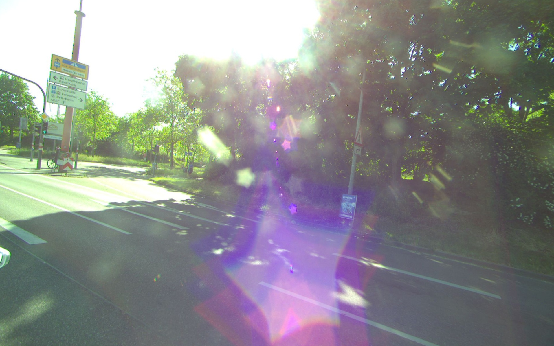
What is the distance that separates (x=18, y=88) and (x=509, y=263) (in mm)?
80468

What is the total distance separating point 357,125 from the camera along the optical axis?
40.3 ft

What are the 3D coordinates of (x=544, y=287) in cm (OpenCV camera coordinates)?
(604, 248, 635)

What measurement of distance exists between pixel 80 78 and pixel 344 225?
19112 mm

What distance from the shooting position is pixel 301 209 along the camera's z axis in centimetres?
1371

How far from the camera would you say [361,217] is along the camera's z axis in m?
12.5

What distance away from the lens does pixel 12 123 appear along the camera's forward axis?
56.7 m

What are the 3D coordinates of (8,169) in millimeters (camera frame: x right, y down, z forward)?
(-16203, -217, 17346)

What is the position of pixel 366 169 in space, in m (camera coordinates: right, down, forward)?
(5.54, -0.23, 17.65)

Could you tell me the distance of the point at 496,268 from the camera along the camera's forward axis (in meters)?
7.49

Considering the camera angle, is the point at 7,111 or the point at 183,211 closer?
the point at 183,211

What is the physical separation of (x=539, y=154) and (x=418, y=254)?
845cm

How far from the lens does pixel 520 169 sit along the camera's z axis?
38.1ft

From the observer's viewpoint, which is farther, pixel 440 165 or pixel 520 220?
pixel 440 165

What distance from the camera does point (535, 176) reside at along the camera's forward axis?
11.3 metres

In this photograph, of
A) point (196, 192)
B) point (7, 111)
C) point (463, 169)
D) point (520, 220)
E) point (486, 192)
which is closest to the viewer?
point (520, 220)

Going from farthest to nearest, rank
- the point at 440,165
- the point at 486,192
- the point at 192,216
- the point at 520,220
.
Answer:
the point at 440,165 > the point at 486,192 > the point at 520,220 > the point at 192,216

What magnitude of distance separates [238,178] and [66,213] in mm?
11602

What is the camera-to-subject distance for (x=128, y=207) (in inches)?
364

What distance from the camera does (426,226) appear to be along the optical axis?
36.9ft

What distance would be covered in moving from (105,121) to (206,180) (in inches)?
1265

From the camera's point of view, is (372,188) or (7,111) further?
(7,111)

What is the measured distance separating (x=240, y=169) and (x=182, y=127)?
21.7 m
